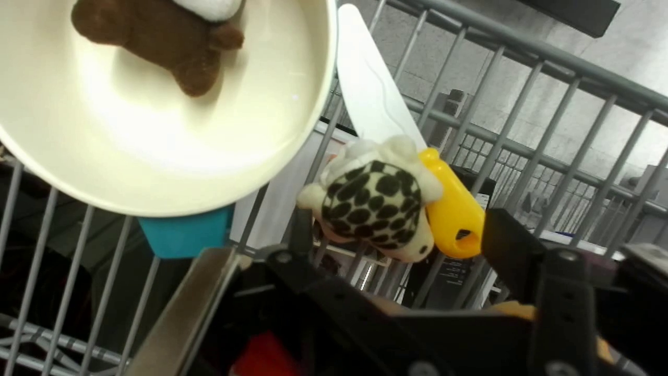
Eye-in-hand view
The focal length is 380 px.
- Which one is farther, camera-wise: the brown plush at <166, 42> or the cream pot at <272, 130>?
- The cream pot lies farther out.
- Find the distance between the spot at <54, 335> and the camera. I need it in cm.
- 22.4 centimeters, roughly.
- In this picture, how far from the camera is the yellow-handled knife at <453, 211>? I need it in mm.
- Roughly 181 millimeters.
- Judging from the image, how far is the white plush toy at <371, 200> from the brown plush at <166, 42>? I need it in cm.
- Straight line: 10.4 centimeters.
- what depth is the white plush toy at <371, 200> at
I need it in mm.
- About 165 millimeters.
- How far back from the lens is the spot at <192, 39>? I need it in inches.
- Roughly 6.1 inches.
